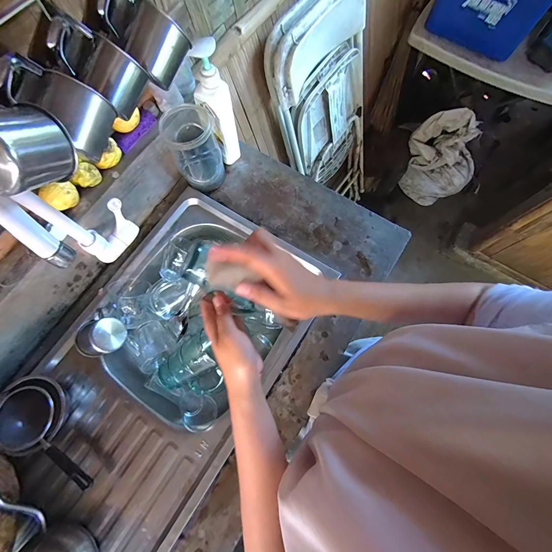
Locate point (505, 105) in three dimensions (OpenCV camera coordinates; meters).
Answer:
(1.182, -0.878, 1.424)

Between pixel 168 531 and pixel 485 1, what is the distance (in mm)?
1713

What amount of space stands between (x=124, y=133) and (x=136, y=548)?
728mm

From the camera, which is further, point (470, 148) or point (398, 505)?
point (470, 148)

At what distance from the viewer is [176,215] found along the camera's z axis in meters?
0.63

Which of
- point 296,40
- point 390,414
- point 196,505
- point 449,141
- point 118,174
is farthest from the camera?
point 449,141

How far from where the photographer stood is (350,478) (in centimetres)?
19.6

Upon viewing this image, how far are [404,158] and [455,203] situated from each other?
0.37 metres

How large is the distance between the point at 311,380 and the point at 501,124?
6.241ft

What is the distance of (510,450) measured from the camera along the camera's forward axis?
0.479ft

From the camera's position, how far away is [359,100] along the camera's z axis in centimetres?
110.5

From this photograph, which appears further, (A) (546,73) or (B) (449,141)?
(B) (449,141)

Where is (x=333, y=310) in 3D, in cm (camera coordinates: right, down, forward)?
(7.1, 4.2, 34.2)

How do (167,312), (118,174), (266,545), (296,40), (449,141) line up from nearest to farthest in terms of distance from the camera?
(266,545) → (118,174) → (167,312) → (296,40) → (449,141)

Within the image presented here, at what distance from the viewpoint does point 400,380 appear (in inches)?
8.91

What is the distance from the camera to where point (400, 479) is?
0.594 feet

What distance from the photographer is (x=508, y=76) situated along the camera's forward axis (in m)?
1.05

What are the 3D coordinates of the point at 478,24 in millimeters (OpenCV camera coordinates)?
(760, -945, 1036)

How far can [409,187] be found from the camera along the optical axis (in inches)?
61.82

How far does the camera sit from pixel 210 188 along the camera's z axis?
63.4 cm

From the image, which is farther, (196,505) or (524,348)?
(196,505)

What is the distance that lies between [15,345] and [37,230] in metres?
0.41

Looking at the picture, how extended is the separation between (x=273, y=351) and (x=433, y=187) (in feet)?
4.71
